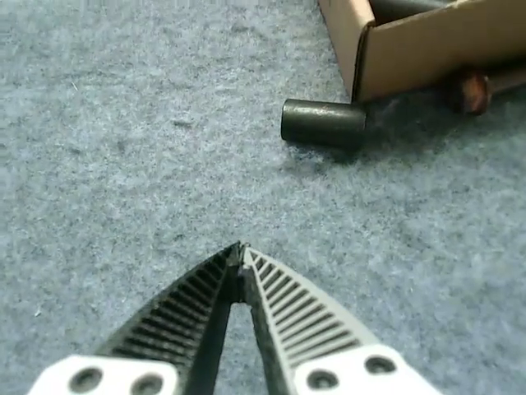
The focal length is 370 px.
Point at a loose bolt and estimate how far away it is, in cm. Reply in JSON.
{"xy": [468, 91], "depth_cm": 14.4}
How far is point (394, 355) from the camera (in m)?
0.077
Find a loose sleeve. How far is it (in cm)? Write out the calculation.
Position in the image: (322, 123)
Edges: (281, 120), (365, 127)
Apparent span = √((365 − 281)² + (127 − 120)²) = 84 px
Physical span ≈ 3.4 cm
Distance = focal length × physical span ÷ apparent span = 370 × 3.4 ÷ 84 = 15.0 cm
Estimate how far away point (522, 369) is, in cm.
12.9
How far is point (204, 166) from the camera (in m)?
0.171
